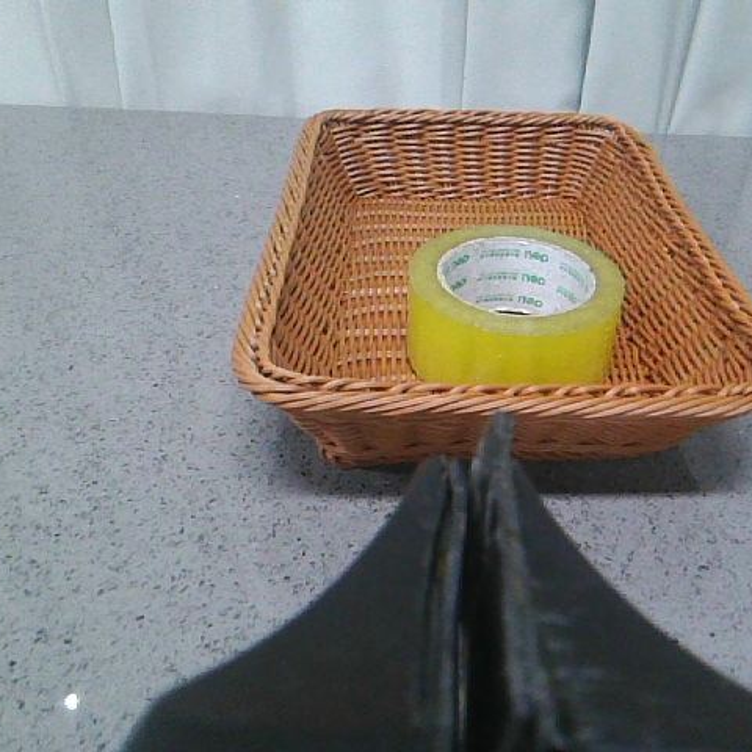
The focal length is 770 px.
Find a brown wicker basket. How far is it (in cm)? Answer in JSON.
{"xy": [334, 398], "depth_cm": 29.8}
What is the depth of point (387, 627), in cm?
7.1
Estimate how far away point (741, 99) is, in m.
0.78
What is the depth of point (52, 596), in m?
0.29
